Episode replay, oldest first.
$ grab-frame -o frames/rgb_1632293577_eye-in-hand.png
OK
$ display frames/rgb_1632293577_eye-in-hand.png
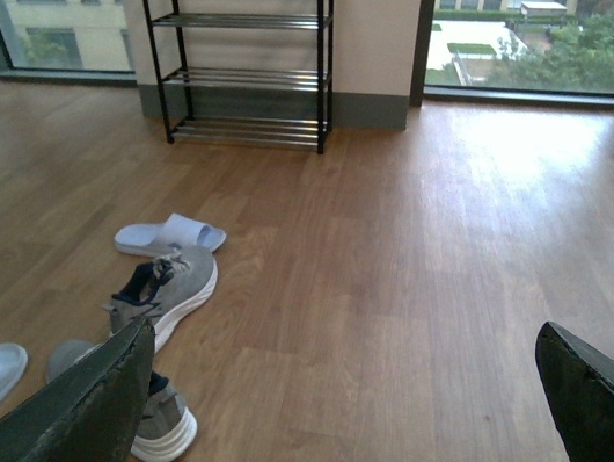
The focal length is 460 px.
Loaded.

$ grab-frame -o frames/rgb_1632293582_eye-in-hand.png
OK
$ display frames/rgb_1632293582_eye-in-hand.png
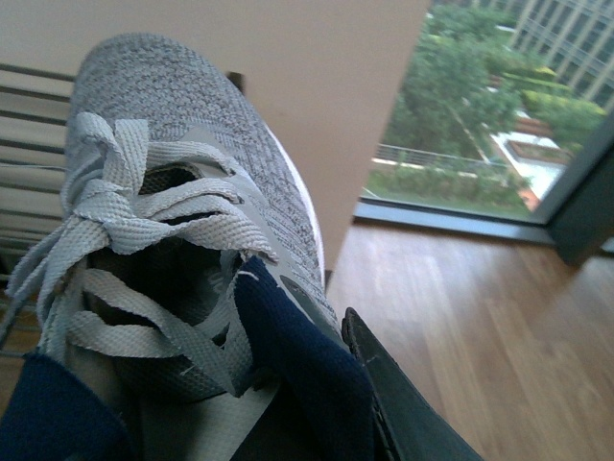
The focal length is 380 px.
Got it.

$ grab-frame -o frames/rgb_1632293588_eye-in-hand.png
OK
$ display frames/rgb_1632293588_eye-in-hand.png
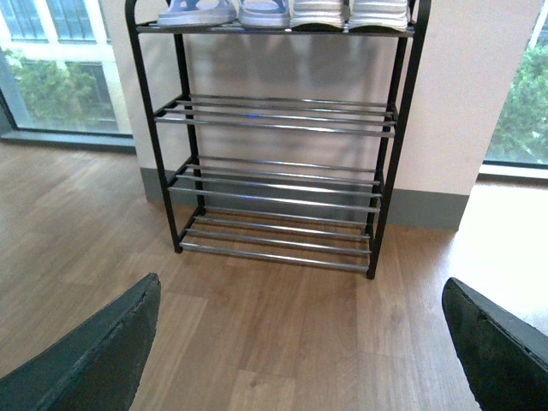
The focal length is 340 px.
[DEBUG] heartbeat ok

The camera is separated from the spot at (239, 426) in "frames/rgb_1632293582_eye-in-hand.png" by 84 mm.
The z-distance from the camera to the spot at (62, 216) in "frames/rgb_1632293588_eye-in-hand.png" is 1046 mm.
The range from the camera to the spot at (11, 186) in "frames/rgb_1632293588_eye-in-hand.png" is 1188 mm.
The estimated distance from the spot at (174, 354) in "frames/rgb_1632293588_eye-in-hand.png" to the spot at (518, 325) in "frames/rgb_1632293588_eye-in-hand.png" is 678 mm.
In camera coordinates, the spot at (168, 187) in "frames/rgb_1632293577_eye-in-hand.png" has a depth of 1231 mm.
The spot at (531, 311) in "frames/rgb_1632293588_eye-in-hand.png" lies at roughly 717 mm from the camera.
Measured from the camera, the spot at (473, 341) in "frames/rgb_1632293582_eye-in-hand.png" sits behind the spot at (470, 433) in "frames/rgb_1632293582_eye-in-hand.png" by 163 mm.
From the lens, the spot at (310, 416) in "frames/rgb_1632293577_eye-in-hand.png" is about 652 mm away.
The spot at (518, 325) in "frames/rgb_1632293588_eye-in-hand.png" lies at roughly 76 mm from the camera.
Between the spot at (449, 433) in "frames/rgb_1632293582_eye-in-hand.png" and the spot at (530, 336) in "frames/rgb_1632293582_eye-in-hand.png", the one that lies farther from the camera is the spot at (530, 336) in "frames/rgb_1632293582_eye-in-hand.png".
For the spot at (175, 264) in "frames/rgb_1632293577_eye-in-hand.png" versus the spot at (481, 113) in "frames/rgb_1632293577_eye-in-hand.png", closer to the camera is the spot at (175, 264) in "frames/rgb_1632293577_eye-in-hand.png".
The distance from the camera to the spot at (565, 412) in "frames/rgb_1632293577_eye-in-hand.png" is 88 mm.
